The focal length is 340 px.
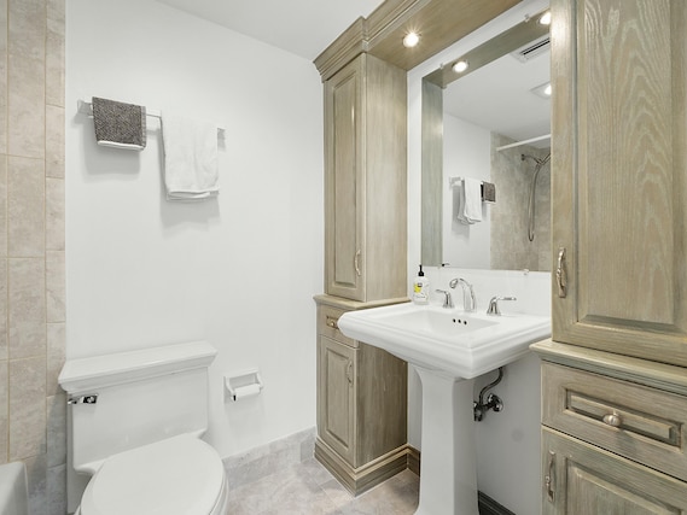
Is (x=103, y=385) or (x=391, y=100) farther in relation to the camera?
(x=391, y=100)

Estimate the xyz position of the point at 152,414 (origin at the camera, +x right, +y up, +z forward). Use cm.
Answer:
(-80, -66, 144)

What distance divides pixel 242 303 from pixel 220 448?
2.50ft

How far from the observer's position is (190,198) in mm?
1671

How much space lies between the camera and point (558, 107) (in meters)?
0.93

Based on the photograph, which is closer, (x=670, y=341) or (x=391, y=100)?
(x=670, y=341)

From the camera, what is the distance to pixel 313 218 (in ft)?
6.96

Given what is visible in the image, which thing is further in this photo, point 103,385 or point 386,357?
point 386,357

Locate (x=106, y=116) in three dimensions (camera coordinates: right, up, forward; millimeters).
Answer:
(-1001, 599, 1464)

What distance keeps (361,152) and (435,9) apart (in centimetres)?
70

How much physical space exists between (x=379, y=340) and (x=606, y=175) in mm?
856

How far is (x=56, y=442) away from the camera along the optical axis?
1.45 metres

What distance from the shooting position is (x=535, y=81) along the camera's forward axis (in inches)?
56.6

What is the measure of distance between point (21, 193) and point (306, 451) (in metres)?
1.90

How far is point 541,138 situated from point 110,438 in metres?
2.16

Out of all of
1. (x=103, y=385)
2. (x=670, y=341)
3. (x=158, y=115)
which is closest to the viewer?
(x=670, y=341)

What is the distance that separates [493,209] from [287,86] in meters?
1.38

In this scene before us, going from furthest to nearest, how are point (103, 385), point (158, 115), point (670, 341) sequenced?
point (158, 115), point (103, 385), point (670, 341)

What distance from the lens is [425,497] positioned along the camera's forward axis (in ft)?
4.73

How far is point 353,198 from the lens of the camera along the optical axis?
73.6 inches

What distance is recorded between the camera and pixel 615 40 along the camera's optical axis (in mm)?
816

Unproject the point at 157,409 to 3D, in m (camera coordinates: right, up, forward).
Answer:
(-0.78, -0.64, 1.45)

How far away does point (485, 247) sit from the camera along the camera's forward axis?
5.35 ft
